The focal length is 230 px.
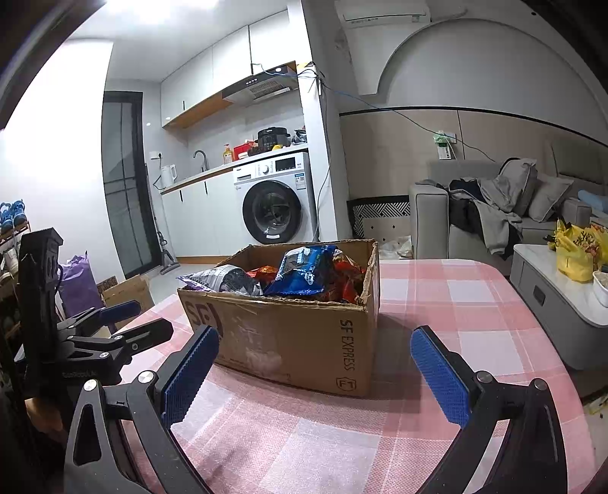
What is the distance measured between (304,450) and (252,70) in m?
2.648

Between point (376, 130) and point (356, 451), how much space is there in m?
2.442

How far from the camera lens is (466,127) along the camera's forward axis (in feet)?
5.357

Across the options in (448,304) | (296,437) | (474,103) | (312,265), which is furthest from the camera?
(474,103)

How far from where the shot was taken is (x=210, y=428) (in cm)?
18.6

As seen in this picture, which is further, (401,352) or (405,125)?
(405,125)

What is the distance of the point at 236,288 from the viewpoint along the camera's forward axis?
0.263 meters

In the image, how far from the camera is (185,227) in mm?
2468

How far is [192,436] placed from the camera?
6.78 inches

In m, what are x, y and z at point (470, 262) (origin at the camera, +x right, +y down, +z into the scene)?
(0.388, 0.001, 0.488)

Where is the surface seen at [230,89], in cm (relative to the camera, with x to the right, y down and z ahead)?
(-89.3, -183.4, 185.5)

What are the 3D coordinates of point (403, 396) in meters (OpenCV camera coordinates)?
(0.096, 0.144, 0.208)

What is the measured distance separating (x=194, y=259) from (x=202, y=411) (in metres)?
2.752

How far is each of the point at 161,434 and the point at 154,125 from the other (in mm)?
3343

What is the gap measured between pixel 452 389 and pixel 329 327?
0.132 metres

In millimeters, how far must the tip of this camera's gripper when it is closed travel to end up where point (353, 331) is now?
66

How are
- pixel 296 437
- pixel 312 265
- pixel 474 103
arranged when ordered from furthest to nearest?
pixel 474 103 > pixel 312 265 > pixel 296 437

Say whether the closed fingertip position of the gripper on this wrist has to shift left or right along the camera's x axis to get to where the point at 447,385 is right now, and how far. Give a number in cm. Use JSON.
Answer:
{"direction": "right", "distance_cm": 4.8}

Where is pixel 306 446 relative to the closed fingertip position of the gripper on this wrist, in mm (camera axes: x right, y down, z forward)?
(-9, 136, 38)

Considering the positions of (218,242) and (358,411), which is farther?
(218,242)

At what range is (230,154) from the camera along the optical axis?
7.889 ft

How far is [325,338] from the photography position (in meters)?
0.196

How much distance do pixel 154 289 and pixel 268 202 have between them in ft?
5.032

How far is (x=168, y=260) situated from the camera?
2602 mm

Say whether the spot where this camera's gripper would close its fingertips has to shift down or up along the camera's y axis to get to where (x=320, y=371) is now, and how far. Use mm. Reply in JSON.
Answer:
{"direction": "down", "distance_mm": 74}

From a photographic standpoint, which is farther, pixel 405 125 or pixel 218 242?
pixel 218 242

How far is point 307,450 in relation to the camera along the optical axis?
163 millimetres
